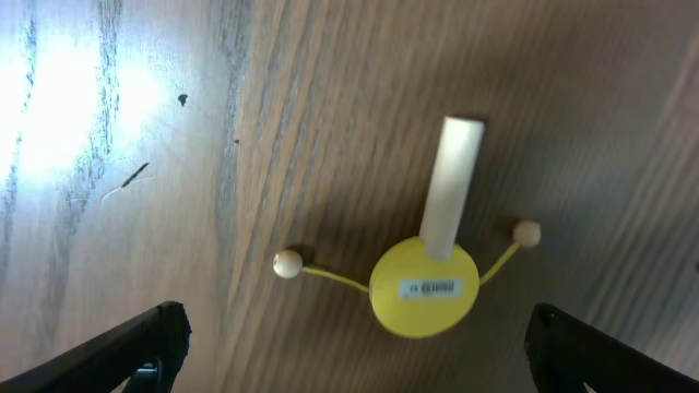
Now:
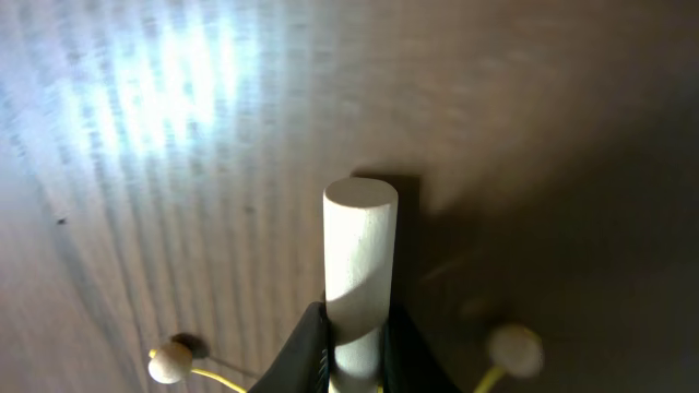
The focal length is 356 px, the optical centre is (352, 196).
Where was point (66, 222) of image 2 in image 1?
[239, 141]
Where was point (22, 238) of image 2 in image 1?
[194, 151]
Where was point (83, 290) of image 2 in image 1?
[222, 200]
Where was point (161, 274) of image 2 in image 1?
[294, 188]
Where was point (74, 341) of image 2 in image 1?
[187, 249]
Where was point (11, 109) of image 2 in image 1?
[243, 59]
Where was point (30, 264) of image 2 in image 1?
[187, 174]
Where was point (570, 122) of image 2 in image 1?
[532, 119]
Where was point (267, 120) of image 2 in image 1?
[400, 94]
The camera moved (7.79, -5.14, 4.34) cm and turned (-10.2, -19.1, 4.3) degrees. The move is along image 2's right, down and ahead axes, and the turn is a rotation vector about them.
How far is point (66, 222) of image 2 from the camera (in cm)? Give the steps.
Same point in image 1: (239, 141)
Lens distortion: small
Corrected for the turn = (239, 141) rotated by (10.2, 19.1, -4.3) degrees = (353, 82)
Disparity in x = 353 - 66 = 287 px
Pixels from centre = 353 - 352 = 1 px
Depth = (focal length * move right - pixels from centre * move ahead) / disparity = (356 * 7.79 - 1 * 4.34) / 287 = (2773.24 - 4.34) / 287 = 2768.9 / 287 = 9.6 cm
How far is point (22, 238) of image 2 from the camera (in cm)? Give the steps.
Same point in image 1: (194, 151)
Lens distortion: small
Corrected for the turn = (194, 151) rotated by (10.2, 19.1, -4.3) degrees = (314, 98)
Disparity in x = 314 - 22 = 292 px
Pixels from centre = 314 - 352 = -38 px
Depth = (focal length * move right - pixels from centre * move ahead) / disparity = (356 * 7.79 - (-38) * 4.34) / 292 = (2773.24 - (-164.92)) / 292 = 2938.16 / 292 = 10.1 cm
